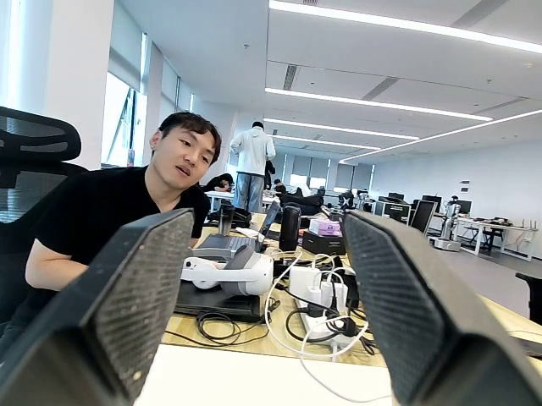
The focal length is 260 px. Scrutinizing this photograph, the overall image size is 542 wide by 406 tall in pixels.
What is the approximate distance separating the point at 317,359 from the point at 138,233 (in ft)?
1.685

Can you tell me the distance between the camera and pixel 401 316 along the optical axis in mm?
63

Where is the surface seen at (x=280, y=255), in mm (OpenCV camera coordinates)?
(49, 203, 1147)

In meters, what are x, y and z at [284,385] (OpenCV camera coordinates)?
(0.023, 0.281, 0.411)

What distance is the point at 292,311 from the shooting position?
2.039 feet

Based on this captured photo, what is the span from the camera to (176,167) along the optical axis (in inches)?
28.36

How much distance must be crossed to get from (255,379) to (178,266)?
1.367 ft

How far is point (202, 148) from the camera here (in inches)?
28.57

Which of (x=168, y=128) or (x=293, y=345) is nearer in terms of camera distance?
(x=293, y=345)

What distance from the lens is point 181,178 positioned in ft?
2.408

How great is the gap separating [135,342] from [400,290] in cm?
6.5

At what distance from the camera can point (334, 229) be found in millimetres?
1290

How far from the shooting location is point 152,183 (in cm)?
74.4

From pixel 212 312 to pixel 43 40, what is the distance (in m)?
1.448

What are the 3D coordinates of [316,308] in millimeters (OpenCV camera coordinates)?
(109, 231, 601)

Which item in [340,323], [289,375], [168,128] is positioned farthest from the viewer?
[168,128]

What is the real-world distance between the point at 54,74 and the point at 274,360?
1.538 m

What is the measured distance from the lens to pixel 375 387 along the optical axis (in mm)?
426

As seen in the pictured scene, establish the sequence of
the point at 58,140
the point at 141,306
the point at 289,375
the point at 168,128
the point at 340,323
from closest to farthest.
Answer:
1. the point at 141,306
2. the point at 289,375
3. the point at 340,323
4. the point at 168,128
5. the point at 58,140

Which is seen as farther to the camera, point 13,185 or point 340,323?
point 13,185

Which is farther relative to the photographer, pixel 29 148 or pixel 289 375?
pixel 29 148

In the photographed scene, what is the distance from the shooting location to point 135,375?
61 millimetres
